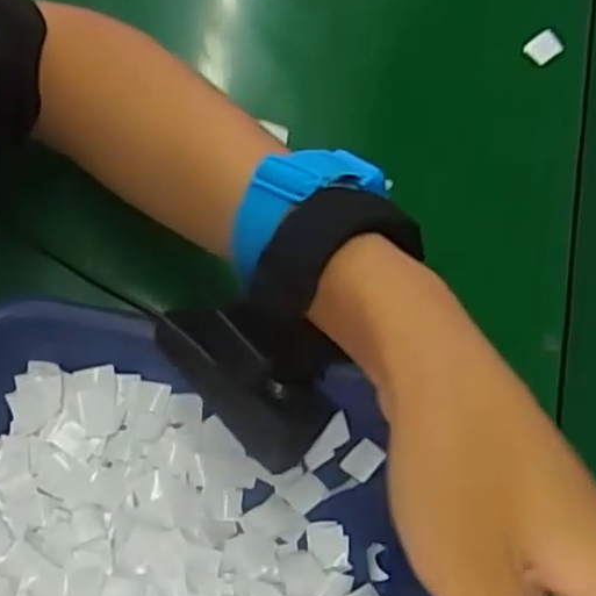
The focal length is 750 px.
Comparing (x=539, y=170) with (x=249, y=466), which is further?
(x=539, y=170)

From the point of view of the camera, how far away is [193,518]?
34.7 cm

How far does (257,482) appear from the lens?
14.19 inches

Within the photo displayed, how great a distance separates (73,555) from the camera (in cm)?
32.9

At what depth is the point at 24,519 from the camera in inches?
12.99

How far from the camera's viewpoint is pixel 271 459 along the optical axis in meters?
0.279

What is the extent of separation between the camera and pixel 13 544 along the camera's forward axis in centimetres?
32.6

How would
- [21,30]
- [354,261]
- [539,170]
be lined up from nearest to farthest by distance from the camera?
[354,261], [21,30], [539,170]

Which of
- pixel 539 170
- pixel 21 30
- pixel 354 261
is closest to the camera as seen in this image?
pixel 354 261

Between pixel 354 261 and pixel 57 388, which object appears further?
pixel 57 388

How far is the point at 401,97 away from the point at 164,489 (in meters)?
0.391

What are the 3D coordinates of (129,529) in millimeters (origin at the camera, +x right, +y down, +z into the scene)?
(-80, 110, 339)

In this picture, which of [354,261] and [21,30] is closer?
[354,261]

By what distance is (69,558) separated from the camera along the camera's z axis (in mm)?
328

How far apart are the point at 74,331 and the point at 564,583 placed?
0.238 metres

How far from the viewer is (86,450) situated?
1.146ft

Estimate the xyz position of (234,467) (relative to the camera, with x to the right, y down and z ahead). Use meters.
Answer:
(-0.032, 0.084, 0.360)

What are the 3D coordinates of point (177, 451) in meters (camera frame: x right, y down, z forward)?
(-0.060, 0.076, 0.357)

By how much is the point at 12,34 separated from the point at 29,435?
175 mm

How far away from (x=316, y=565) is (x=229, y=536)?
1.76 inches

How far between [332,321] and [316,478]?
0.465 ft

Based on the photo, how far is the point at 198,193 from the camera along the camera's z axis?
0.312 meters
